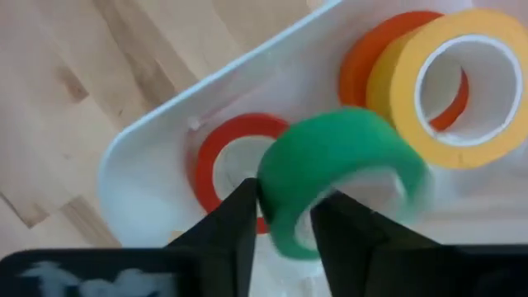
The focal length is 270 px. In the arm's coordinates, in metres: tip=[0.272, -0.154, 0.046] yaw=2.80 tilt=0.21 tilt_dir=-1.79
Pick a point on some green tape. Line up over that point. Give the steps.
Green tape: pixel (334, 178)
Spot straight below the gripper: (288, 194)
Offset right in the picture ~ 0.011 m
Offset up in the picture ~ 0.014 m
Picture right, in the arm's axes = (cos(yaw), sin(yaw)) = (cos(2.80), sin(2.80)) = (-0.942, 0.335)
Picture up, in the arm's axes = (-sin(yaw), cos(yaw)) = (-0.335, -0.942)
Move = offset right * picture right + offset up * picture up = 0.011 * (-0.942, 0.335) + 0.014 * (-0.335, -0.942) = (-0.015, -0.010) m
New position = tip + move = (0.272, -0.154) + (-0.015, -0.010) = (0.257, -0.164) m
Length of the move = sqrt((-0.015)**2 + (-0.010)**2) = 0.018 m
Lined up already (within 0.02 m)? 0.018 < 0.02, so yes
